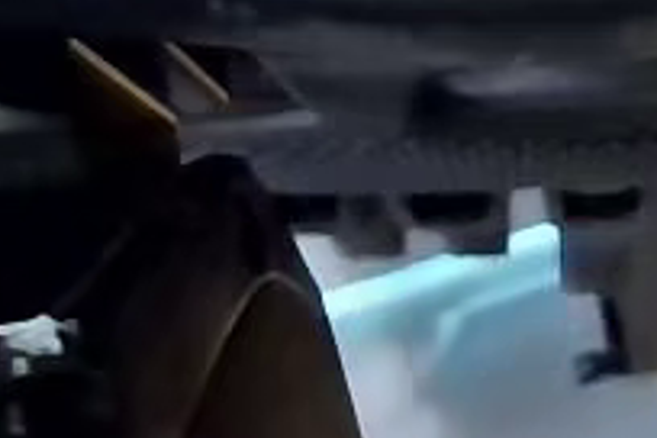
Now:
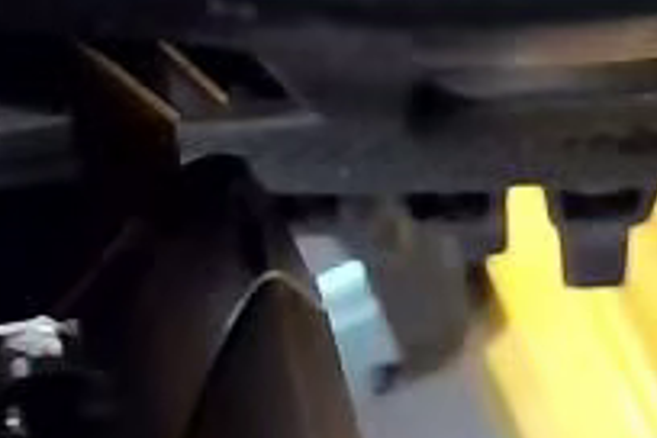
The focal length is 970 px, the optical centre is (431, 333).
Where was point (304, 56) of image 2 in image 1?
on the gripper
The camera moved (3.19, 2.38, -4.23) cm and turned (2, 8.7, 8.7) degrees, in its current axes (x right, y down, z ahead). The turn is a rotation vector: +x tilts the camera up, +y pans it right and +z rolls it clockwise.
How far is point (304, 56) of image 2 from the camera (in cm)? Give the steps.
Same point in image 1: it moves with the camera, so can't triangulate
Estimated depth ~ 5.7 cm
